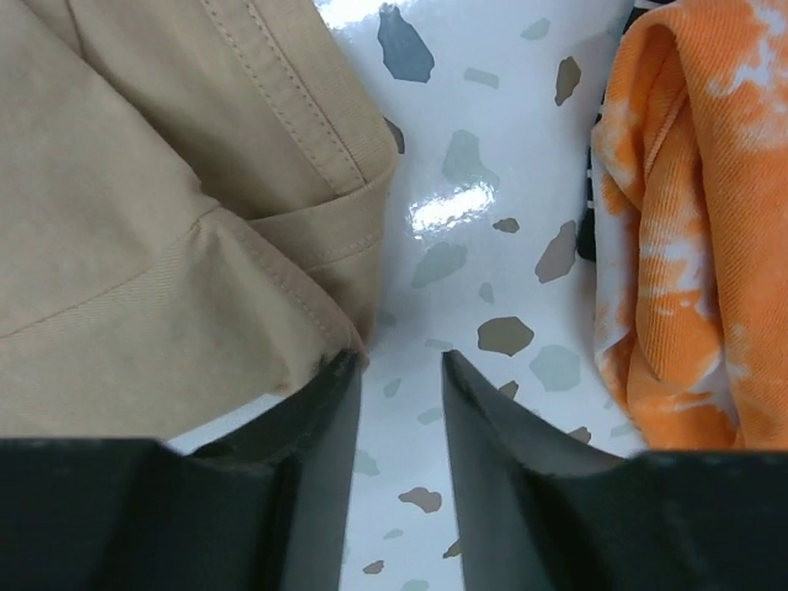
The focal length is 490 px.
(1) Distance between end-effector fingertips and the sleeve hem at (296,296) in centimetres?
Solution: 3.7 centimeters
